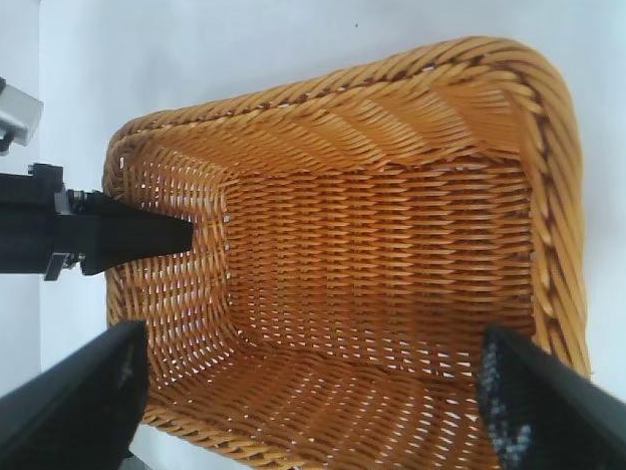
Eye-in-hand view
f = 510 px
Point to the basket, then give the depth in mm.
(x=321, y=91), 219 mm
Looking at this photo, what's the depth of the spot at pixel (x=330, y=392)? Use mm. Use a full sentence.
The spot at pixel (x=330, y=392) is at a depth of 300 mm.
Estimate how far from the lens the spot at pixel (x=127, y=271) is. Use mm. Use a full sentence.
Along the camera's viewing axis, the spot at pixel (x=127, y=271) is 325 mm out.
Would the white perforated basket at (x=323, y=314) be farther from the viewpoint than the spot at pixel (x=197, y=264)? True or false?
No white perforated basket in view, so I can't say.
